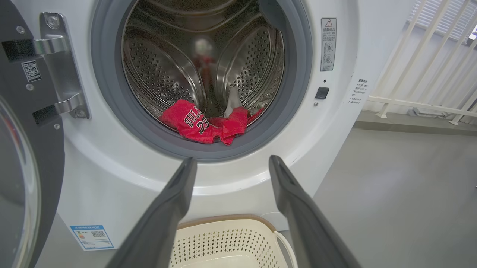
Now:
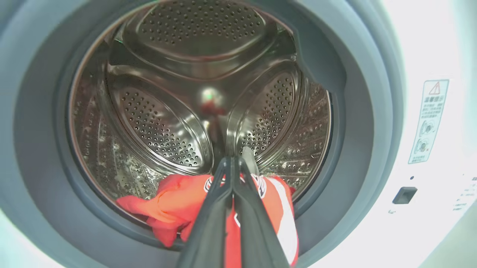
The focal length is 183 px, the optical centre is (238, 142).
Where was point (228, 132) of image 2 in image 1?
[218, 78]
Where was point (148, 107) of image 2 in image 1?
[151, 56]
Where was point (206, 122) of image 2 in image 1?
[200, 69]
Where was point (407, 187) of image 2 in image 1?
[322, 87]
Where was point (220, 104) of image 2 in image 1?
[210, 53]
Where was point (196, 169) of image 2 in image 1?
hidden
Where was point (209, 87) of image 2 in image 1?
[201, 38]
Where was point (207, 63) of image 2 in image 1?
[199, 17]
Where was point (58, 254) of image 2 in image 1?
[125, 127]
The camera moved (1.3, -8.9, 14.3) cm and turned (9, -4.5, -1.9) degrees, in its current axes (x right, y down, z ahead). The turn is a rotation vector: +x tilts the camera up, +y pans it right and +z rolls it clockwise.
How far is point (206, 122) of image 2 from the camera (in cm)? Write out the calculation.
In image 1: (200, 69)
Lens distortion: small
With the camera's turn undone = (200, 69) rotated by (-9, 4.5, 1.9) degrees = (218, 100)
Shift in y = 100 - 122 = -22 px
Pixels from centre = 100 - 142 = -42 px
Depth = (focal length * move down - pixels from centre * move ahead) / shift = (183 * (-8.9) - (-42) * 14.3) / (-22) = (-1628.7 - (-600.6)) / (-22) = -1028.1 / (-22) = 46.7 cm
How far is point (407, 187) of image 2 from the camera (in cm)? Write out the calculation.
In image 1: (322, 87)
Lens distortion: too large to triangulate
Depth by eye: about 17.1 cm
